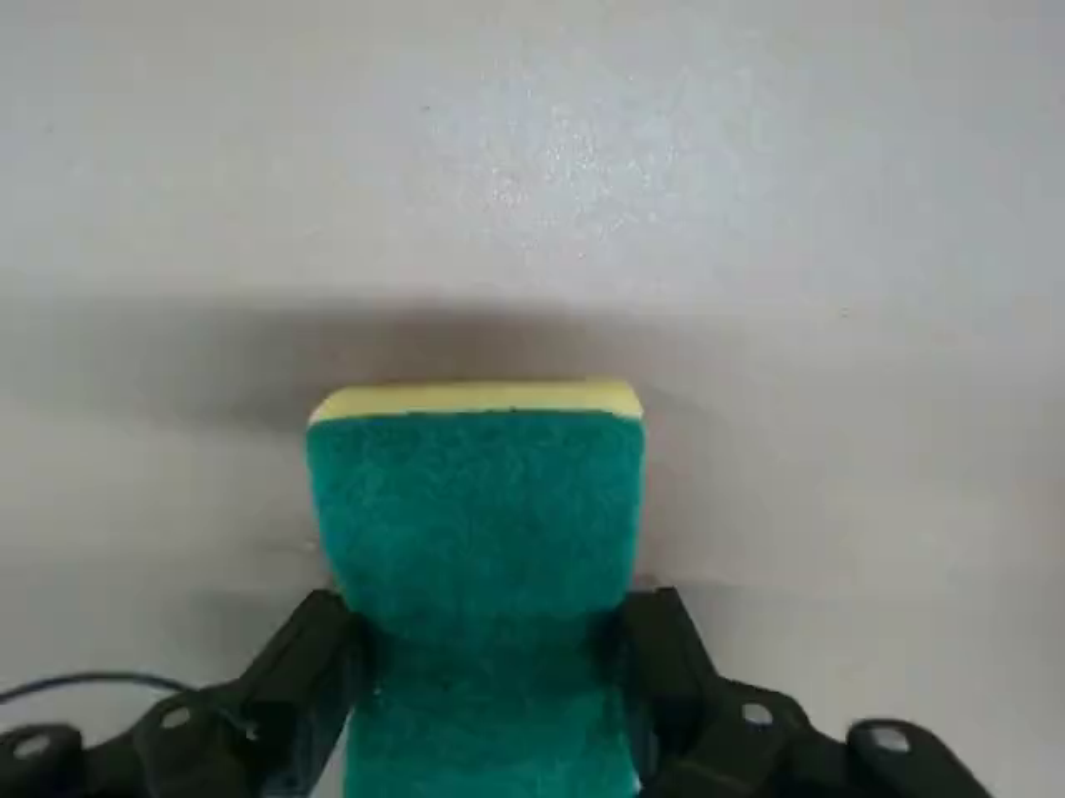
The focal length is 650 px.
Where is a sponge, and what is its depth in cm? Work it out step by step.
Pixel: (478, 502)
Edges: (341, 590), (626, 590)
Size in the image = 626 − 341 = 285 px
True size ≈ 5.9 cm
Distance = focal length × true size ÷ size in the image = 650 × 5.9 ÷ 285 = 13.5 cm
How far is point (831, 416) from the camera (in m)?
0.16
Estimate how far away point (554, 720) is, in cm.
14.0
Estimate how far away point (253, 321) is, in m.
0.15
